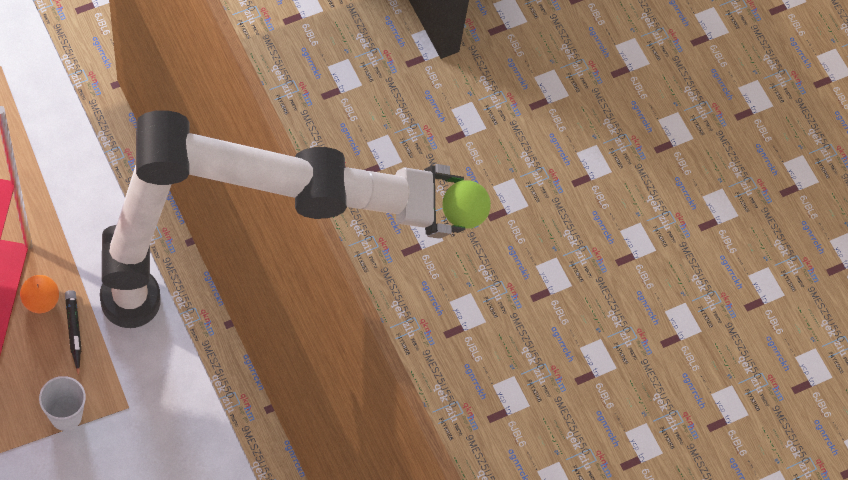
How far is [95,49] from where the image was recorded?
184.00 inches

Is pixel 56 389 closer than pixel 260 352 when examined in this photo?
Yes

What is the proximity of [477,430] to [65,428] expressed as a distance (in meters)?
1.215

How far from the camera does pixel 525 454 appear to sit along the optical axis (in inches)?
171.90

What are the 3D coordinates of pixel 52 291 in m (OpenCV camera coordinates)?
(-0.589, 0.082, 3.428)

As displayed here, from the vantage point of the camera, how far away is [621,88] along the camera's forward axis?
4.736m

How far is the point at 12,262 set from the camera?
3.489m

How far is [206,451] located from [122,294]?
27.9cm

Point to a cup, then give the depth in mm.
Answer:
(63, 402), 3400 mm

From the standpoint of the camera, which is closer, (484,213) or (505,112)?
(484,213)

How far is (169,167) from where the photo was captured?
2.965 metres

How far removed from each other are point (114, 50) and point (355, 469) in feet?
3.980

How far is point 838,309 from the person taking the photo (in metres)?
4.556

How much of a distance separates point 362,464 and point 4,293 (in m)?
0.684

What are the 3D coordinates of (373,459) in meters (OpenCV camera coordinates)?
(-0.084, 0.365, 3.597)

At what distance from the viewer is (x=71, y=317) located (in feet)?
11.304

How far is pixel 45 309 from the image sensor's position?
343.2 cm

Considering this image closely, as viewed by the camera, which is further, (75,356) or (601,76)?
(601,76)
